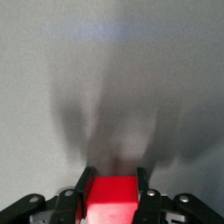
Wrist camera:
Q1. what is distance of the red cube at [111, 199] to the camera
Use millimeters.
A1. 119 mm

Q2. Report the depth value at the spot at [33, 180]. Use millimeters.
A2. 156 mm

Q3. How far into the scene is the spot at [214, 71], counting from the camera, in millimeters?
A3. 121 mm

Q4. Please report the distance between the lens and the spot at [53, 159]. Use millimeters.
A4. 149 mm

Q5. how far is it the red cube at [111, 199] to the spot at [53, 159]
Use millimeters.
A5. 57 mm

